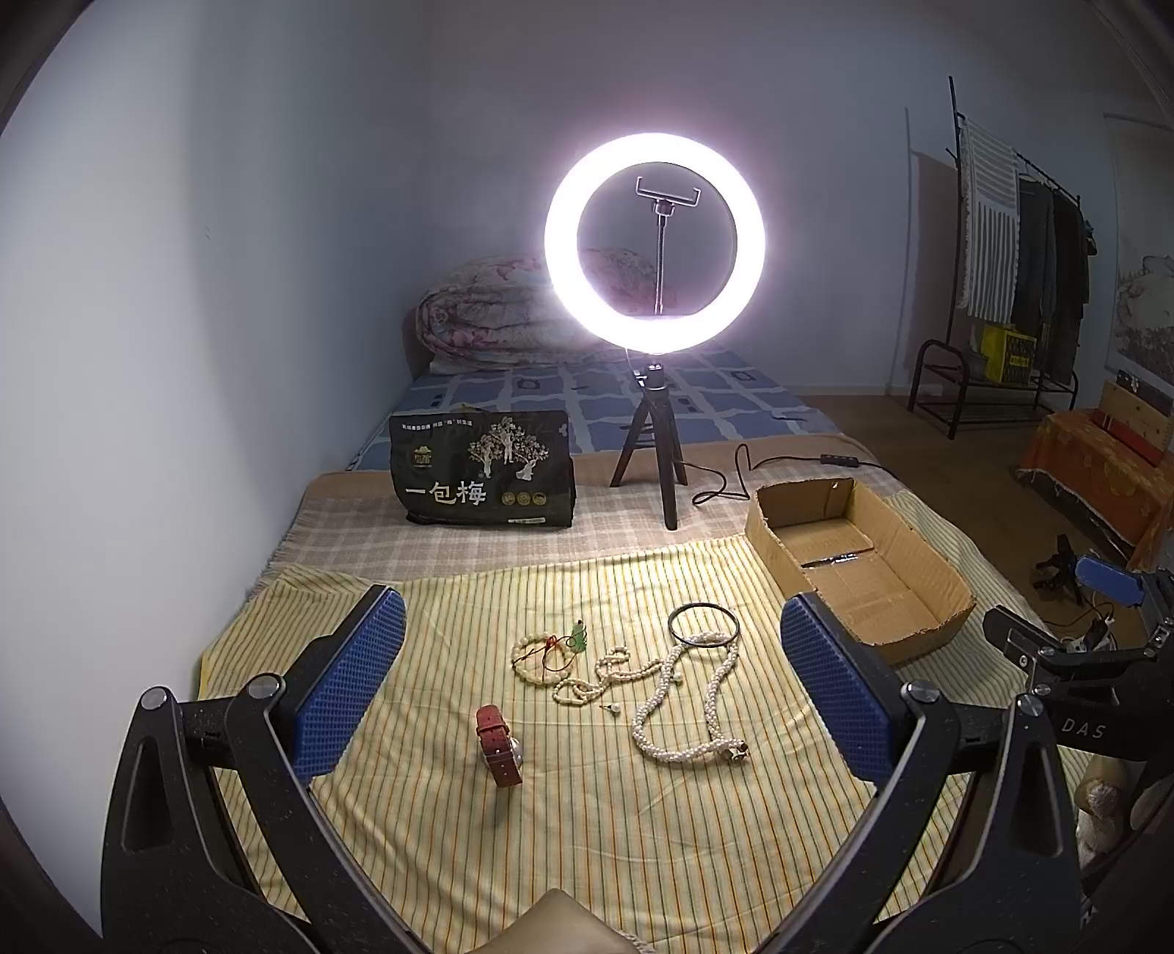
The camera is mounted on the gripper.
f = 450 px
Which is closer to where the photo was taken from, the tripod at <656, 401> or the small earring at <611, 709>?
The small earring

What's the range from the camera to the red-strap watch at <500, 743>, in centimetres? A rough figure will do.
26 cm

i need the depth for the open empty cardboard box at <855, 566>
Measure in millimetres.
453 mm

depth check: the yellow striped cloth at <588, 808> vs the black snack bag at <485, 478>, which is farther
The black snack bag

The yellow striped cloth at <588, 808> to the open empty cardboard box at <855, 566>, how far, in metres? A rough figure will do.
0.39 m

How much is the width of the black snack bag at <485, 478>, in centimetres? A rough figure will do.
14 cm

